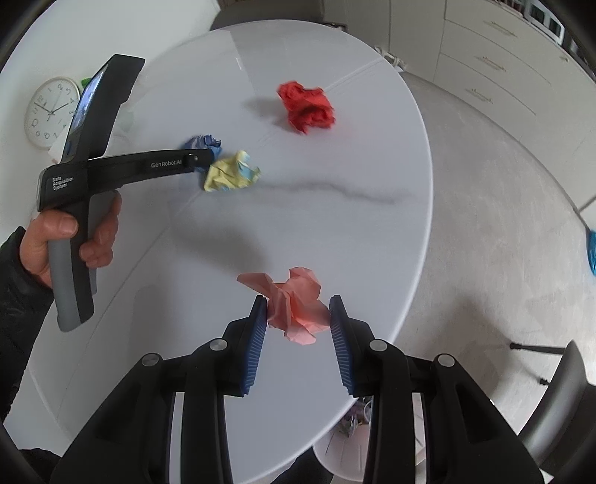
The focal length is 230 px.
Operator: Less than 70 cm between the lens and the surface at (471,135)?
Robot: No
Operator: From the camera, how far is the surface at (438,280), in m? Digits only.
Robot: 0.835
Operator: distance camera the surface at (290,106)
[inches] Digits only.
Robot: 8.1
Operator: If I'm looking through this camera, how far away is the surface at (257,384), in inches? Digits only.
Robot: 6.1
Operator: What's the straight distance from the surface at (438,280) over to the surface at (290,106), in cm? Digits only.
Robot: 92.0
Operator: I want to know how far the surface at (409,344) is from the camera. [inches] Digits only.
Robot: 30.6
